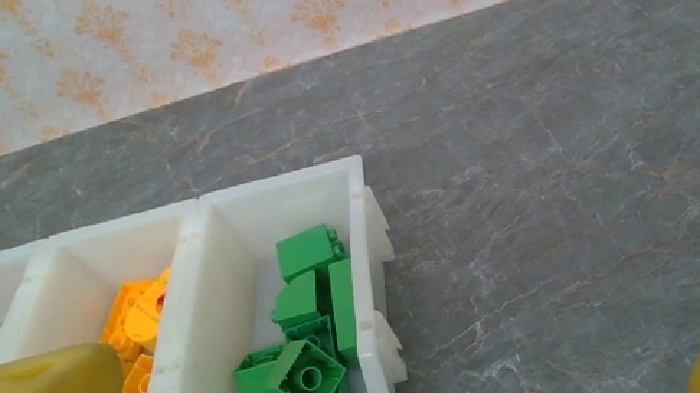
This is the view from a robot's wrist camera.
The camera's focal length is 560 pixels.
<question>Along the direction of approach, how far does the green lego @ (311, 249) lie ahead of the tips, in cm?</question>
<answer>25.9</answer>
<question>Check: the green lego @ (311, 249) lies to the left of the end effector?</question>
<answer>yep</answer>
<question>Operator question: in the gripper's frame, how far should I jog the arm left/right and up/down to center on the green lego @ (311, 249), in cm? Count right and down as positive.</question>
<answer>[-6.7, 15.5]</answer>
